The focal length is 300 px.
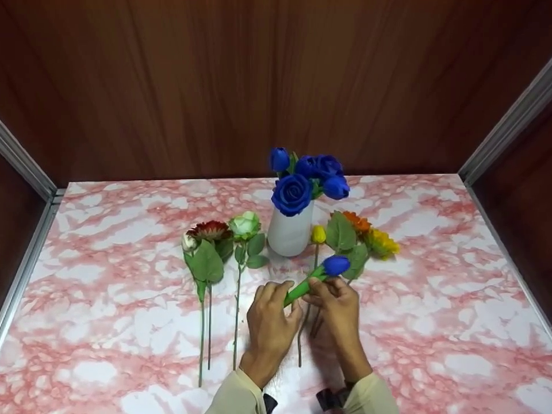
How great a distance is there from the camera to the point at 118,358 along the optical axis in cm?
56.3

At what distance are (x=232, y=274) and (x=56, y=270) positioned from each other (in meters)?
0.414

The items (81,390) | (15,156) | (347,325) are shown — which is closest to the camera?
(347,325)

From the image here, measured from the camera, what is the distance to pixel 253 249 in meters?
0.718

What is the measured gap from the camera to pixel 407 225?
800mm

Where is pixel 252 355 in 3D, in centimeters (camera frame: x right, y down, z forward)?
(-3.6, 22.8, 46.4)

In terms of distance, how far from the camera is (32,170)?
719 millimetres

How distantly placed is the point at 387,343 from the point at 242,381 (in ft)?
1.066

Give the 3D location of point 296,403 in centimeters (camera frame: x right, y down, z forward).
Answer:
(3.6, 35.5, 55.5)

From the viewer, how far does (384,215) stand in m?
0.811

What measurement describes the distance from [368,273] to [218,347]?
36.9cm

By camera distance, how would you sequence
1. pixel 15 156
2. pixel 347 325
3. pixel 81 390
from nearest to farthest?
pixel 347 325
pixel 81 390
pixel 15 156

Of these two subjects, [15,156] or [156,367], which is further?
[15,156]

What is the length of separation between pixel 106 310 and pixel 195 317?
19.6 cm

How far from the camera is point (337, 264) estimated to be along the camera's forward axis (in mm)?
529

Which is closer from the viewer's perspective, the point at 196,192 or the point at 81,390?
the point at 81,390

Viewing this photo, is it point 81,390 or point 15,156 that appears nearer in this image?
point 81,390

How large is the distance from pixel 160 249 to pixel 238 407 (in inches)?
15.80

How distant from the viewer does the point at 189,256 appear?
67.8 centimetres

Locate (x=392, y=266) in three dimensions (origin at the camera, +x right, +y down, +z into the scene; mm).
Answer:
(263, 136, 730)

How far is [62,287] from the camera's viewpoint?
63.3 centimetres

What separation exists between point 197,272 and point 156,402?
253mm

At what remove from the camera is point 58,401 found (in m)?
0.513
